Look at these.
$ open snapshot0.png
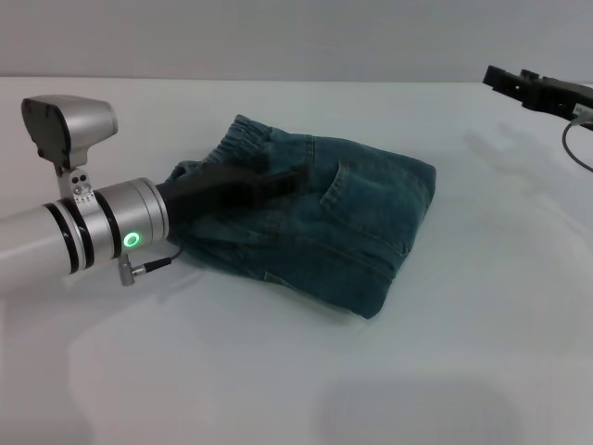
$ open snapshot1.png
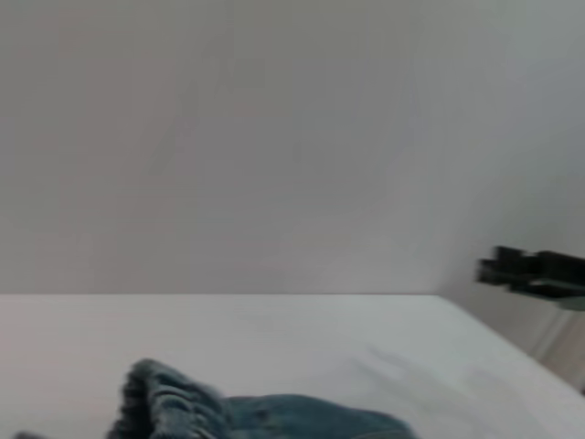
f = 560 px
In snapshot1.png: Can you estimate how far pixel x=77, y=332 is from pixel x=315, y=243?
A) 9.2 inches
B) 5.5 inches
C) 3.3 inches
A

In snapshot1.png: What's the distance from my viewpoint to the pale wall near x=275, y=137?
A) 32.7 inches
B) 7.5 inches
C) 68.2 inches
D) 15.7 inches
D

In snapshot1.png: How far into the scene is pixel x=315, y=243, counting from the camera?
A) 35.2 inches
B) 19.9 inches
B

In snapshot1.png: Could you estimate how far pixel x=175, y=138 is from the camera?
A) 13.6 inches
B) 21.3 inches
A

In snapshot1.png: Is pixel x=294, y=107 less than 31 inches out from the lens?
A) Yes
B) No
A

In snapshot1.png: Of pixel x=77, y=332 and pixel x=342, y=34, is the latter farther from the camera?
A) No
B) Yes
B

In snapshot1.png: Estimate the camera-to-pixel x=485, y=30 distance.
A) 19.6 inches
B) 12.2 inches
A

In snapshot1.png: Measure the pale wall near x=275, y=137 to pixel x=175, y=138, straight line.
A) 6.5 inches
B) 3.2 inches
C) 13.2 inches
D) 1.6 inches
B

